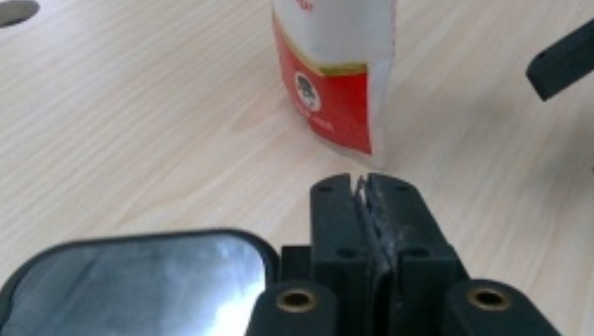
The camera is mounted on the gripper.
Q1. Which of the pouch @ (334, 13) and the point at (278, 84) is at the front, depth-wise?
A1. The pouch @ (334, 13).

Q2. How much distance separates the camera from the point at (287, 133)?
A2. 303 millimetres.

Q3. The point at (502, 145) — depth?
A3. 285 millimetres.

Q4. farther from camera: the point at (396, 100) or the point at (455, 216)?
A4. The point at (396, 100).

